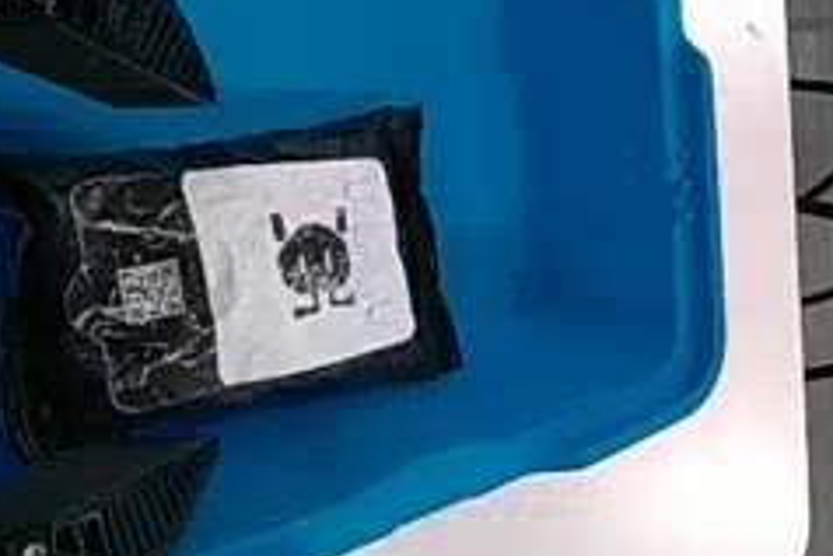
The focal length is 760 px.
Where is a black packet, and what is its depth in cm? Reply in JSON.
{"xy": [229, 281], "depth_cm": 19.0}
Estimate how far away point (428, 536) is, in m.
0.280
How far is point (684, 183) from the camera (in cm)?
23.9
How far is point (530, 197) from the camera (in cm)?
28.9
